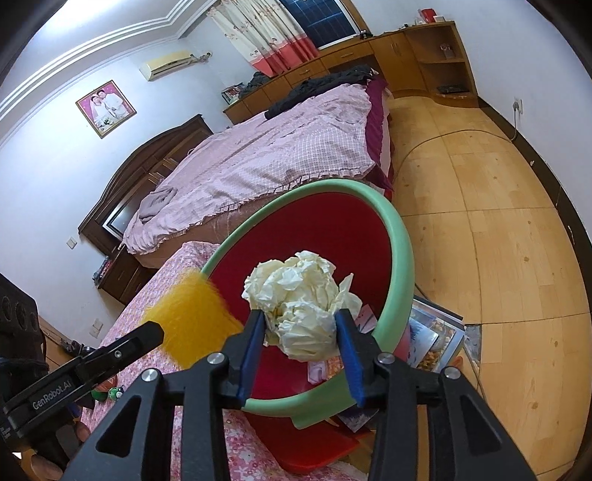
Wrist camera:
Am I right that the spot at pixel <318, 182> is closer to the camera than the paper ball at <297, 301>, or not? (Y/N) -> N
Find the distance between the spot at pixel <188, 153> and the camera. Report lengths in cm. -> 239.6
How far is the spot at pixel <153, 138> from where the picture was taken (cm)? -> 208.7
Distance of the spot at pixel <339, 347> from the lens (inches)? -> 3.9
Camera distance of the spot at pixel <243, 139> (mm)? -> 1396
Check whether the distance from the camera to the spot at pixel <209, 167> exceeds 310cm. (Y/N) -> N
